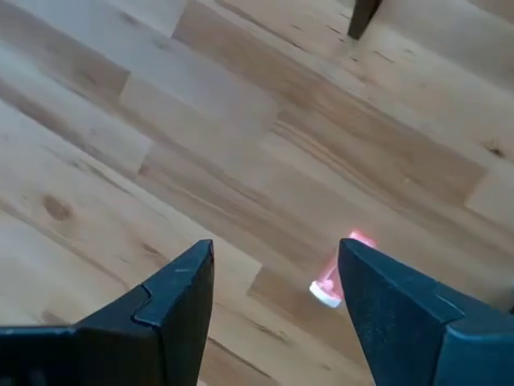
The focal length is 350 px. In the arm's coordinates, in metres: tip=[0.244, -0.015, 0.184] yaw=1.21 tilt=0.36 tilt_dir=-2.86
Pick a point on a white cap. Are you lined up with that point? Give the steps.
White cap: at (323, 296)
Spot straight below the gripper: (311, 197)
Gap right in the picture: about 0.013 m
Gap up in the picture: about -0.082 m
Picture right, in the arm's axes = (cos(yaw), sin(yaw)) = (cos(1.21), sin(1.21)) = (0.353, 0.936)
Picture up, in the arm's axes = (-sin(yaw), cos(yaw)) = (-0.936, 0.353)
Move = gap right * picture right + gap up * picture up = 0.013 * (0.353, 0.936) + (-0.082) * (-0.936, 0.353) = (0.081, -0.017) m
New position = tip + move = (0.244, -0.015) + (0.081, -0.017) = (0.325, -0.032) m
Length of the move = sqrt(0.081^2 + (-0.017)^2) = 0.083 m
Lined up (within 0.02 m)? 0.083 >= 0.02, so no
